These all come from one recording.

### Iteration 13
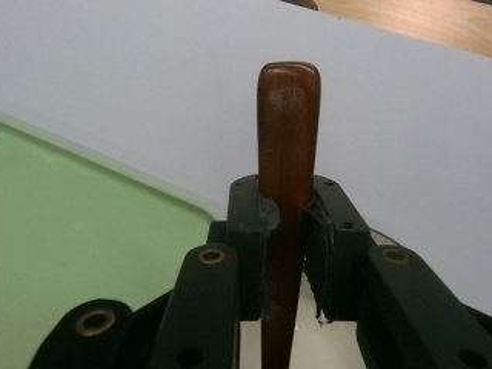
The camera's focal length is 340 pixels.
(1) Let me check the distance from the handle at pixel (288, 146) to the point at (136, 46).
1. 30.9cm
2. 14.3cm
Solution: 1
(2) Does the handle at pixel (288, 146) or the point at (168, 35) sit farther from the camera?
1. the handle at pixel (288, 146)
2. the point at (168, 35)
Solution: 2
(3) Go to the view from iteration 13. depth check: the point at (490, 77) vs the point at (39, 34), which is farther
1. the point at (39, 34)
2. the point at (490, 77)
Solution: 1

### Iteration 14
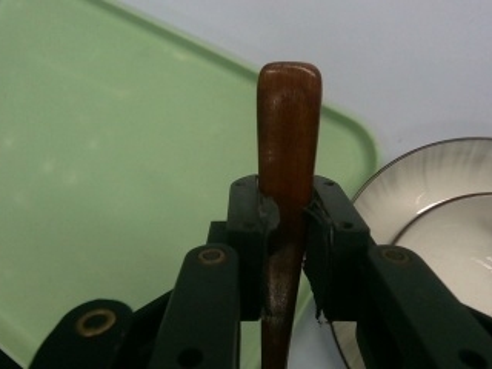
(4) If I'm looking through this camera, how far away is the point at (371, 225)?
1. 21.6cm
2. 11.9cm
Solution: 1
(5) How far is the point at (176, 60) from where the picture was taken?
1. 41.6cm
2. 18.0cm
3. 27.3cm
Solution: 3
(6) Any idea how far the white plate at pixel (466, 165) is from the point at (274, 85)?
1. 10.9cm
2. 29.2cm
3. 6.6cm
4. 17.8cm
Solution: 4
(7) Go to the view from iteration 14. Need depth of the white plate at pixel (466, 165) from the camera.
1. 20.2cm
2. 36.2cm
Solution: 1
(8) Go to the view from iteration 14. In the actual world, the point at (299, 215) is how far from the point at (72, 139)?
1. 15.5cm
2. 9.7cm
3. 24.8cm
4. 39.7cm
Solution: 3
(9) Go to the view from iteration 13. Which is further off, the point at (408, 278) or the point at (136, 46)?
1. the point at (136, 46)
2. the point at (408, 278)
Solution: 1
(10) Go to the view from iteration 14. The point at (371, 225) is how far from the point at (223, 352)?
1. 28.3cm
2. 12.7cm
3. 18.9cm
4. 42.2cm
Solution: 3
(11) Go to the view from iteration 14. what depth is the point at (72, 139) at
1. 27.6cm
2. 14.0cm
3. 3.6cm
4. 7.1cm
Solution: 1
